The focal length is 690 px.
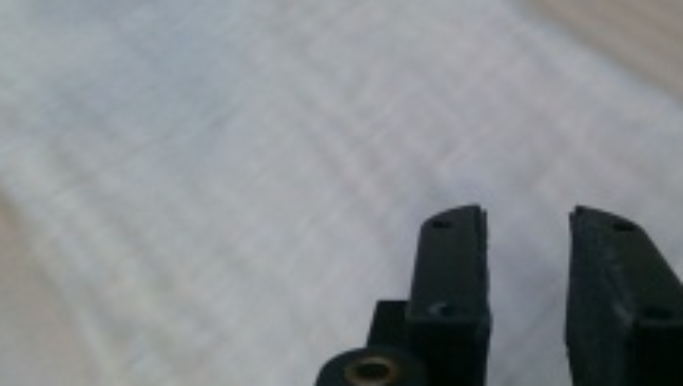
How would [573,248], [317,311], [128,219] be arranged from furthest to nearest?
[128,219], [317,311], [573,248]

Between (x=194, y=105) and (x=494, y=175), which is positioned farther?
(x=194, y=105)

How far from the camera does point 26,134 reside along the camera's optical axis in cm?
20.8

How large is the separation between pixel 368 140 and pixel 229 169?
0.037m

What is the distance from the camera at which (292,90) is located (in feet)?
0.644

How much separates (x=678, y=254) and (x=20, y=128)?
178 millimetres

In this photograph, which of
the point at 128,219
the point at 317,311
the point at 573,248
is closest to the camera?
the point at 573,248

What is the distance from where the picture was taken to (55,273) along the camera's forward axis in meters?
0.179

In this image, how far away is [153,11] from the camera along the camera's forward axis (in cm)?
22.8

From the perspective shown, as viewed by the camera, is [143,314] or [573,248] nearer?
[573,248]

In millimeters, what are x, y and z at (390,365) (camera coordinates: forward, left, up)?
(71, -5, -18)

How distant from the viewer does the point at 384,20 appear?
20.4cm

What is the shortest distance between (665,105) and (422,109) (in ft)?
0.206

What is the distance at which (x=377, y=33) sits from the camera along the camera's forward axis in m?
0.202

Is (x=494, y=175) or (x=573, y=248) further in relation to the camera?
(x=494, y=175)

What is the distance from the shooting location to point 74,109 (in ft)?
0.689

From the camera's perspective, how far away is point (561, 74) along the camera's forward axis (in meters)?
0.179

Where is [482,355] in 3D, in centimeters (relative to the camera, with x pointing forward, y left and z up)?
(7.2, -1.5, -1.8)

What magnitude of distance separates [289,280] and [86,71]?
0.100 meters

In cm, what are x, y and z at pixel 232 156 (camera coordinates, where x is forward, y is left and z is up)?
(18.7, 2.7, 0.9)

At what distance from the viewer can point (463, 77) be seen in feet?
0.609

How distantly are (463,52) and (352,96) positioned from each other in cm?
3.3
